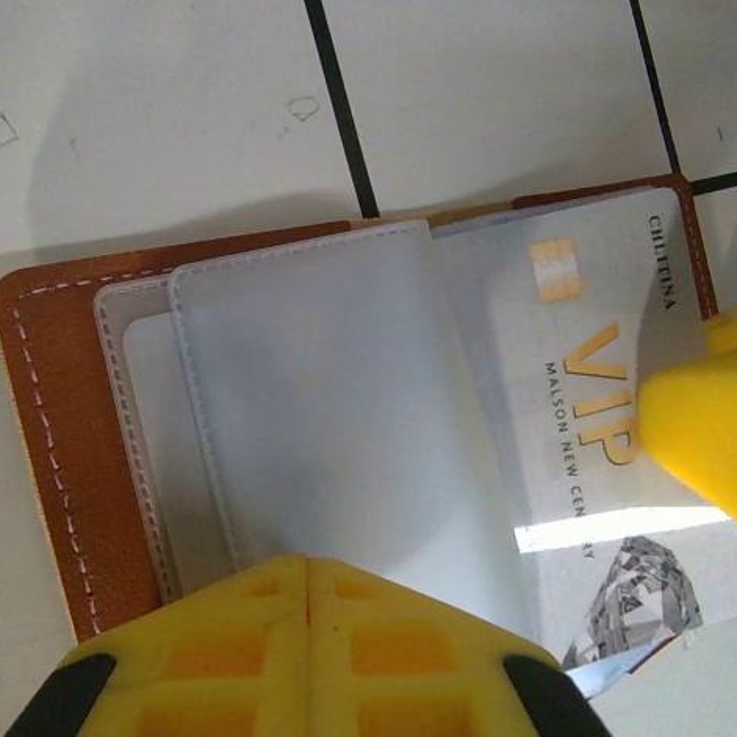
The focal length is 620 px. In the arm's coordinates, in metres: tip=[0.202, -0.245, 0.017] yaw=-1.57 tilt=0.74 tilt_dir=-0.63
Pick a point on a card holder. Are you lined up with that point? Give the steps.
Card holder: at (46, 440)
Where the gripper would land if lowered vertically: (271, 577)
Gap right in the picture ≈ -0.036 m
Gap up in the picture ≈ 0.023 m
Picture right, in the arm's axes = (cos(yaw), sin(yaw)) = (cos(-1.57), sin(-1.57)) = (0.001, -1.000)
Picture up, in the arm's axes = (-sin(yaw), cos(yaw)) = (1.000, 0.001)
Move = gap right × picture right + gap up × picture up = -0.036 × (0.001, -1.000) + 0.023 × (1.000, 0.001) = (0.023, 0.036) m
Goal = tip + move = (0.202, -0.245) + (0.023, 0.036) = (0.225, -0.209) m
Length of the move = √(0.023² + 0.036²) = 0.043 m
Lined up (within 0.02 m)? 0.043 ≥ 0.02, so no
